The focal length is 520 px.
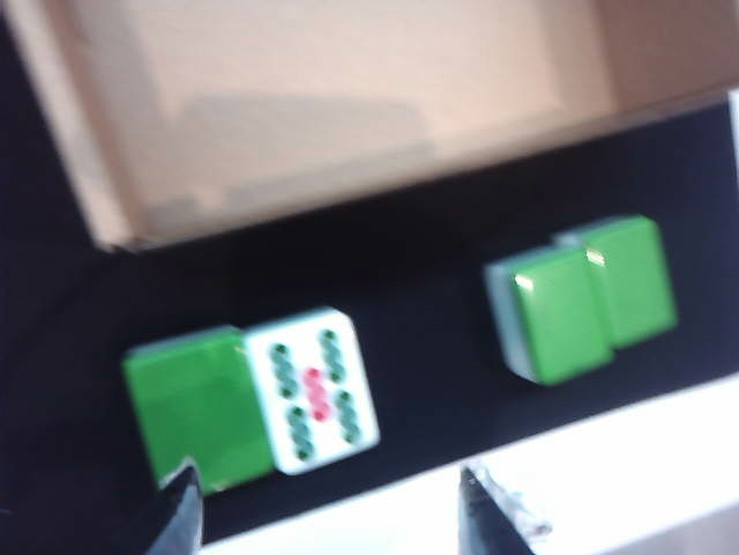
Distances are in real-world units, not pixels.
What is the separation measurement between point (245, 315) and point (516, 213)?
113 millimetres

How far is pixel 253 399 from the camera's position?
0.517 feet

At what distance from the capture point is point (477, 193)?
0.20 metres

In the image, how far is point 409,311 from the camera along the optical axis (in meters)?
0.20

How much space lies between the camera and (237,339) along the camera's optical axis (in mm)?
157

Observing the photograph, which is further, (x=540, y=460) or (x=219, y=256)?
(x=540, y=460)

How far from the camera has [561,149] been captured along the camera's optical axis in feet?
0.71

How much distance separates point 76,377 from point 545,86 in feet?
0.65

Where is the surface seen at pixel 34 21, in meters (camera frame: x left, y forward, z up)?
(0.068, 0.103, 0.051)

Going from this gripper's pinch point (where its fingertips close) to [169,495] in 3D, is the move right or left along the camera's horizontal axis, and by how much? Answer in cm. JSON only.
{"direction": "left", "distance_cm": 2.5}

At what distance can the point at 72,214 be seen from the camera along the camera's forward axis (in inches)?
6.29

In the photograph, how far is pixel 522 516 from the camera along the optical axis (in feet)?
0.72

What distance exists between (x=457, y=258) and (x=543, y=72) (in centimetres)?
8.2

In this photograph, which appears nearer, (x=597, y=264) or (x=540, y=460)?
(x=597, y=264)

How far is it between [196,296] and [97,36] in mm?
84

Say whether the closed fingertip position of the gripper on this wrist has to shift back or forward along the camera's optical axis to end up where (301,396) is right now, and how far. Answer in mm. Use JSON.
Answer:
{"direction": "forward", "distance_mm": 68}

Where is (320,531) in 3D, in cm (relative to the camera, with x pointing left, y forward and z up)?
(2.2, 19.3, -9.2)

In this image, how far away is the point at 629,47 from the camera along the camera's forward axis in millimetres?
197

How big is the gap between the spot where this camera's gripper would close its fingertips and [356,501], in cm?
11.2

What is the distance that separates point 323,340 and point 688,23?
0.16 meters

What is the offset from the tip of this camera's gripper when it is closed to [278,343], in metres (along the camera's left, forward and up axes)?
(0.021, 0.065, 0.018)

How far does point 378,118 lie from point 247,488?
5.43 inches

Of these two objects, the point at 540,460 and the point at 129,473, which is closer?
the point at 129,473

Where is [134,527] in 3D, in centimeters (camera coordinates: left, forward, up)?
(3.6, 7.8, -3.7)

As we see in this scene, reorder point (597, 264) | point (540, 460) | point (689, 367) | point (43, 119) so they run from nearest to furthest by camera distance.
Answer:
1. point (43, 119)
2. point (597, 264)
3. point (540, 460)
4. point (689, 367)

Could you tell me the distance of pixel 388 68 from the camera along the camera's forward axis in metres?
0.19

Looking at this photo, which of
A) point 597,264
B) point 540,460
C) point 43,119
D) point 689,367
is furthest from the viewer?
point 689,367
